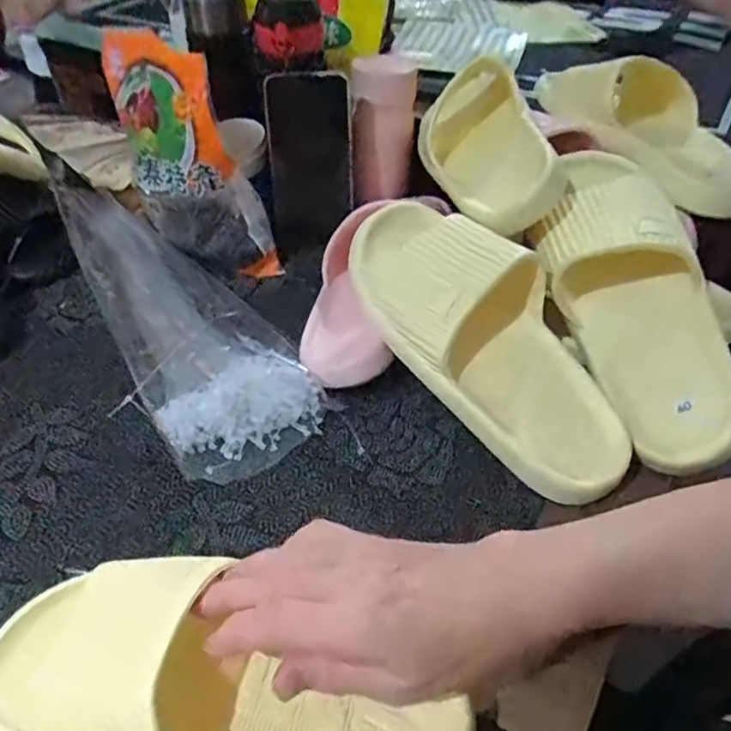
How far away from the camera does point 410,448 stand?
46.6 cm

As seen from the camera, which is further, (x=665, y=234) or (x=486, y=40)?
(x=486, y=40)

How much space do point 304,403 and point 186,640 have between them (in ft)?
0.66

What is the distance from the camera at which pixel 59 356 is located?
53.8 centimetres

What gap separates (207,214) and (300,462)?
265 millimetres

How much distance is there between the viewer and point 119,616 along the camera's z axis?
34.4cm

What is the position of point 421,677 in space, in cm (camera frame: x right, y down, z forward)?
(2.4, 13.5, 27.7)

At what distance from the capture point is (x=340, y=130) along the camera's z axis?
2.015 feet

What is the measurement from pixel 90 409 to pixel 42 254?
0.708 feet

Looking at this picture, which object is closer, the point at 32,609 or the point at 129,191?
the point at 32,609

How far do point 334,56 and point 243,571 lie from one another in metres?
0.54

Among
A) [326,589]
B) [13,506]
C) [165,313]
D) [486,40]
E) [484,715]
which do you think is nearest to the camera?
[326,589]

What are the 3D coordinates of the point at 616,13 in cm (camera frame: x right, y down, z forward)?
(35.0, -49.2, 89.3)

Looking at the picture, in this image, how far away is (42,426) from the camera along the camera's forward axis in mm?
485

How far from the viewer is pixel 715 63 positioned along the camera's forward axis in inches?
33.97

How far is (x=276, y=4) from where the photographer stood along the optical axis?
591 mm

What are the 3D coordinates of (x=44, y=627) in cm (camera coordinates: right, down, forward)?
(-17.3, 14.1, 34.5)

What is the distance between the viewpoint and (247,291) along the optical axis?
63.3 cm

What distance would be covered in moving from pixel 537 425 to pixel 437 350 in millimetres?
86

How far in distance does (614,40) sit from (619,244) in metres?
0.55

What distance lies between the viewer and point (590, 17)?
886mm

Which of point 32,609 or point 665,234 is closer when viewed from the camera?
point 32,609

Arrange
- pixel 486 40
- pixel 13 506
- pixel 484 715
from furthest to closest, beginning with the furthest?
1. pixel 486 40
2. pixel 13 506
3. pixel 484 715
